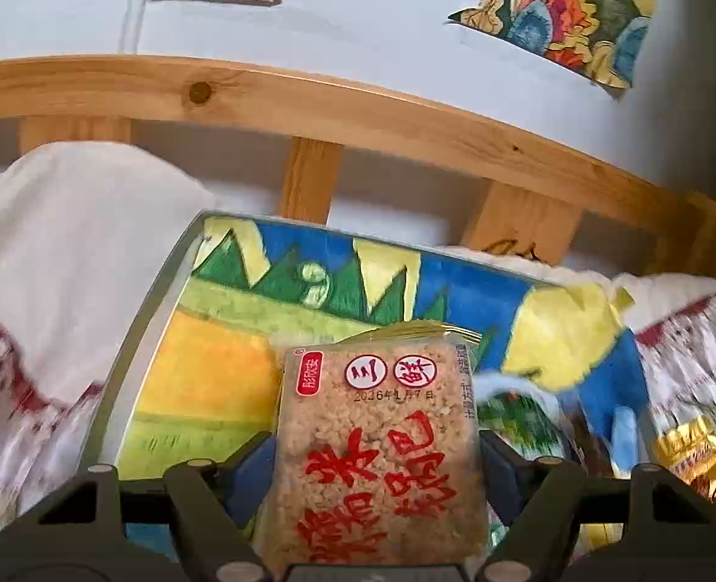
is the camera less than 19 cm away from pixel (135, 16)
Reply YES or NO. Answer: NO.
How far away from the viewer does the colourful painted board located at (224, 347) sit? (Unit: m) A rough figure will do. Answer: The colourful painted board located at (224, 347) sits about 0.29 m away.
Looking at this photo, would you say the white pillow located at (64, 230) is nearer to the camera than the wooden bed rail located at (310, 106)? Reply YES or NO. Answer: YES.
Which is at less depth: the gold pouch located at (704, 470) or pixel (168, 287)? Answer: The gold pouch located at (704, 470) is closer to the camera.
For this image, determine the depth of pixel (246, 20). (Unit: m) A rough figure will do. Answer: Close to 0.37 m.
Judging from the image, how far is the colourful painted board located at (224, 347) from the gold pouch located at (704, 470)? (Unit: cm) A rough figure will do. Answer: About 28 cm, straight-line.
